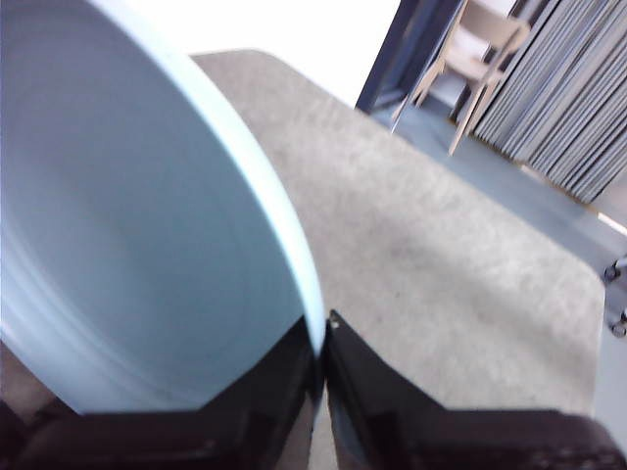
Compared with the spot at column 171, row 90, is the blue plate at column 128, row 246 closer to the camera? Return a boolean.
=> false
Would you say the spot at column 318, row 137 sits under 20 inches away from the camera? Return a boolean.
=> false
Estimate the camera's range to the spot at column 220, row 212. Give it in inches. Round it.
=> 5
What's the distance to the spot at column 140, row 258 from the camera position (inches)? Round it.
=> 6
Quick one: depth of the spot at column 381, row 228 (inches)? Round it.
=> 24
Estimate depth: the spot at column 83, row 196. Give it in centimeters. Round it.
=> 16
